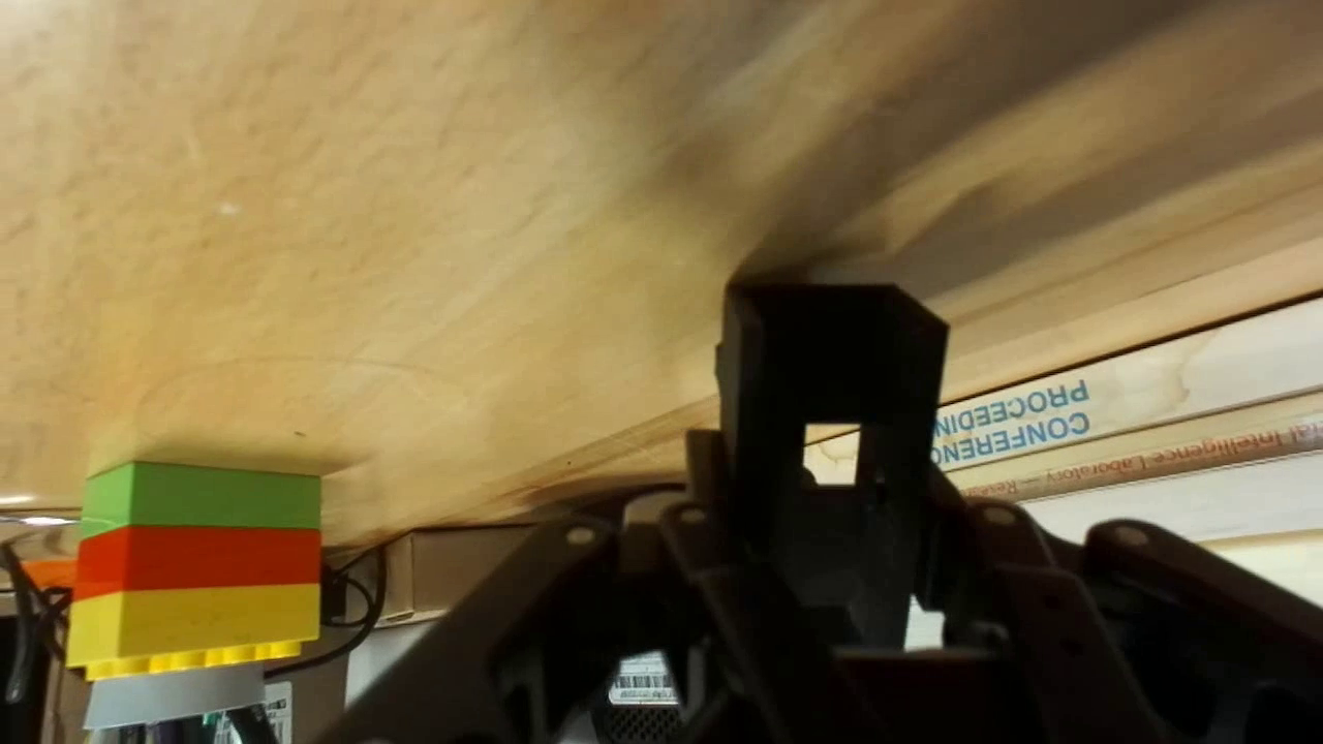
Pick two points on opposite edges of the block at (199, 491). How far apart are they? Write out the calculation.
Physical size ≈ 1.9 cm
Edges: (199, 467), (201, 526)
Apparent size = √((201 − 199)² + (526 − 467)²) = 59 px
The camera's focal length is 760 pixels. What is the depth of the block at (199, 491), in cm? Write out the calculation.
Distance = focal length × physical size / apparent size = 760 × 1.9 / 59 = 24.5 cm
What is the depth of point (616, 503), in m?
0.418
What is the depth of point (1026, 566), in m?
0.106
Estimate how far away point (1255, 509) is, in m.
0.208
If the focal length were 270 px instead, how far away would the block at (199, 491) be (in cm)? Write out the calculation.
Distance = focal length × physical size / apparent size = 270 × 1.9 / 59 = 8.7 cm
